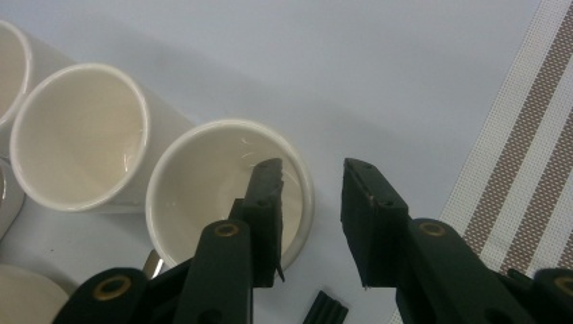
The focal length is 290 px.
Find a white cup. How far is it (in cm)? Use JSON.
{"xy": [96, 130], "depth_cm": 15.3}
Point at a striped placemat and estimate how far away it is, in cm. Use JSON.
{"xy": [508, 211], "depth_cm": 15.6}
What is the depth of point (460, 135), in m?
0.17
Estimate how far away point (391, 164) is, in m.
0.17
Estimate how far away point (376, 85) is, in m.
0.18
